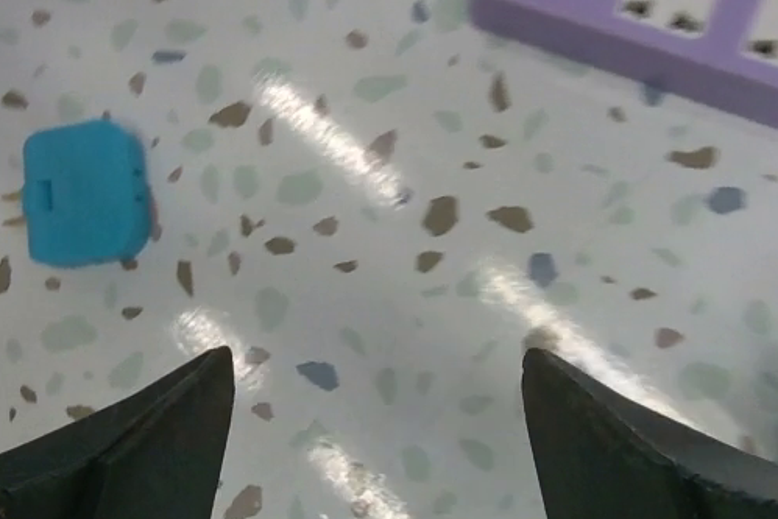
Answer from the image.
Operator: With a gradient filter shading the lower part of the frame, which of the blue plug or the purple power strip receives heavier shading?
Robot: The blue plug
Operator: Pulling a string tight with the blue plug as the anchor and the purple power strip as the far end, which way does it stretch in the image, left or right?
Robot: Right
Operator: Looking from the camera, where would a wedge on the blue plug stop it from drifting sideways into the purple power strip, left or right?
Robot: Right
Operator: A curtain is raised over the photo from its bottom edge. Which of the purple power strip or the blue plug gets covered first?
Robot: The blue plug
